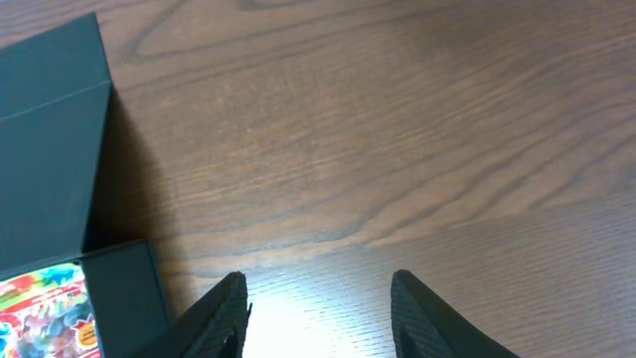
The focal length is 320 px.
Prompt: Point (106, 35) — depth (cm)?
Response: 33.3 cm

Prompt: Does point (259, 89) sit beyond the 50 cm mark from the camera?
Response: No

Prompt: Report the point-to-point distance between point (515, 226) and point (575, 330). I need it in cm.
Response: 9.9 cm

